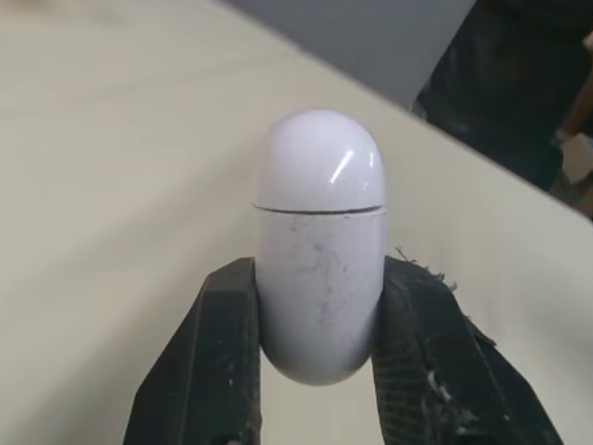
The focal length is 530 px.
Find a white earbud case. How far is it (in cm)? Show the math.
Position in the image: (322, 258)
Endpoints: (320, 109), (320, 385)
Size in the image = 385 - 109 = 276 px
True size: about 4.2 cm
Distance = focal length * true size / size in the image = 530 * 4.2 / 276 = 8.1 cm
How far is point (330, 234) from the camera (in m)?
0.075
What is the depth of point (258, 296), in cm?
8.2
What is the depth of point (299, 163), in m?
0.076
